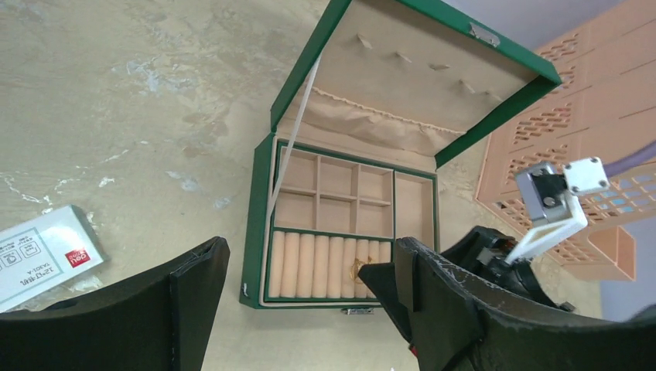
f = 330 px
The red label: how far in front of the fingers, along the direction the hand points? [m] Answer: 0.05 meters.
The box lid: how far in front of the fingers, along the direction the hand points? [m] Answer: 0.21 meters.
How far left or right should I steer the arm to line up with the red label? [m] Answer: Left 0.19 meters.
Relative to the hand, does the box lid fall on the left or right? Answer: Right.
